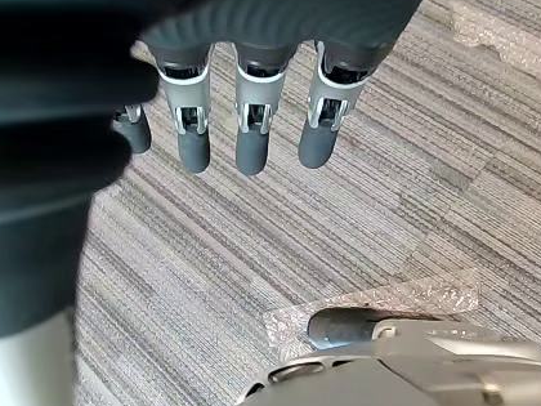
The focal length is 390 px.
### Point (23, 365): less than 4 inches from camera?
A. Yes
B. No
A

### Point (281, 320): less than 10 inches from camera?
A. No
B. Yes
A

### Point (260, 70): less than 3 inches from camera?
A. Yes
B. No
B

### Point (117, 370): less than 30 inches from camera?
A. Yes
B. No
A

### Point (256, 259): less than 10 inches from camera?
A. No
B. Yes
A

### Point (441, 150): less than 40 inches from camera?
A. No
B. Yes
B

